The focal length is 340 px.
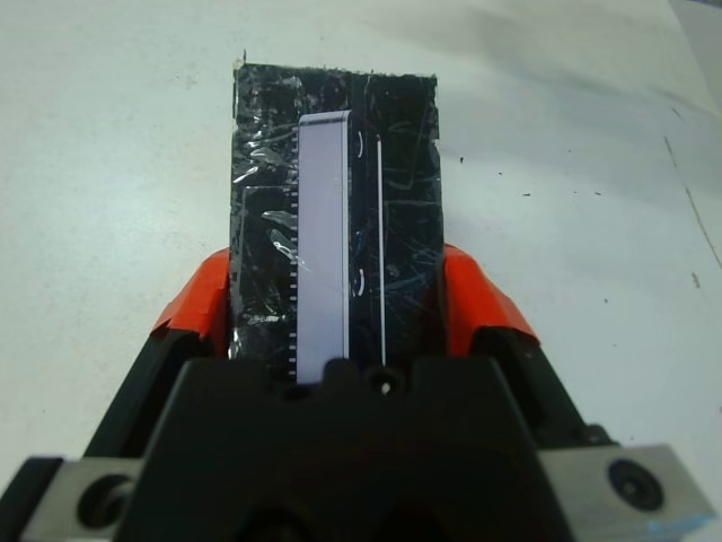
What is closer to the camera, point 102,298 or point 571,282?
point 102,298

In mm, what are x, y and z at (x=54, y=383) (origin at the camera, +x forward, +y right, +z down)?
(88, -74, 26)

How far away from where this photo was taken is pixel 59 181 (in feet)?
0.34

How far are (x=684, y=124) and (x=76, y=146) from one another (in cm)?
28.2

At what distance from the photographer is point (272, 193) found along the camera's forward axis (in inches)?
4.03

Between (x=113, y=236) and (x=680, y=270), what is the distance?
21.9 cm

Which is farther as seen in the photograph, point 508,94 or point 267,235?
point 508,94

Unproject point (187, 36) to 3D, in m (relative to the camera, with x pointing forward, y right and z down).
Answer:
(0.128, -0.058, -0.094)

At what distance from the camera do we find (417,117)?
10.7 cm

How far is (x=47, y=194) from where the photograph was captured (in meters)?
0.10

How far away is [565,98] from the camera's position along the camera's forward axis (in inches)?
6.32

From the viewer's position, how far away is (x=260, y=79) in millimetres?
105

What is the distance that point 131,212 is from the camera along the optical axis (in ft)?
0.34

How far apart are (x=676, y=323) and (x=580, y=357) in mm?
53

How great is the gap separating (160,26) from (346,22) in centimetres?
7.6

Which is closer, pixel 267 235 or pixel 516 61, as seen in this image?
pixel 267 235

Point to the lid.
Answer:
(334,215)

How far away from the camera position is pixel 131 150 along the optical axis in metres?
0.11
